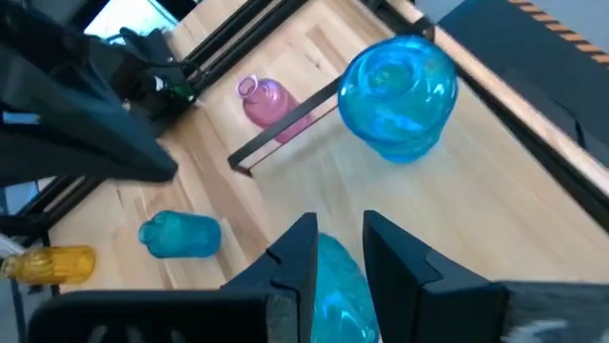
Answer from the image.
Input: Should you shift left or right to be lined up with the slim pink vase at x=269, y=101?
Output: Left, I think.
Input: I want to know how far the slim pink vase at x=269, y=101 is from the camera. Measure in inches. Roughly is fine.
Output: About 15 inches from the camera.
